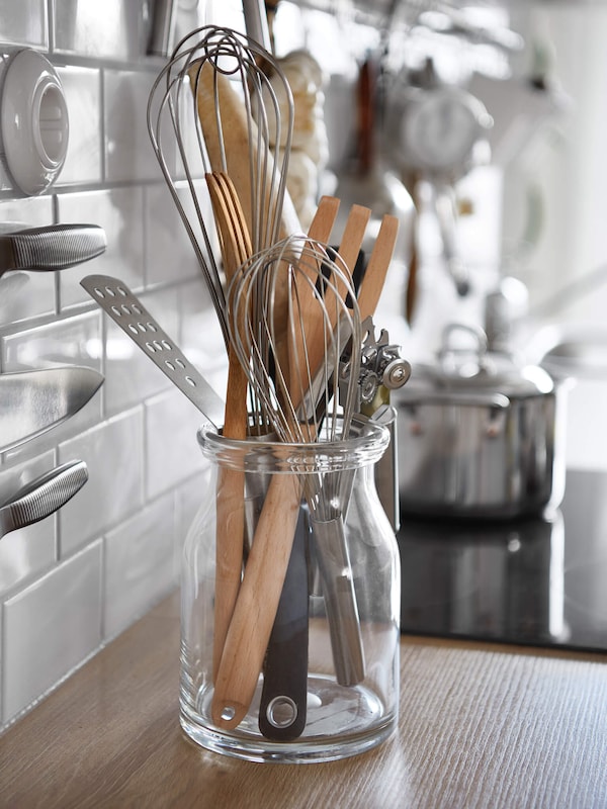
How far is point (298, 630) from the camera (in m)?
0.573
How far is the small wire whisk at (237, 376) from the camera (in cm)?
57.9
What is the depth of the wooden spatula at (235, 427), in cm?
57.2
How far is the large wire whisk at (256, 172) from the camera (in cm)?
66.4
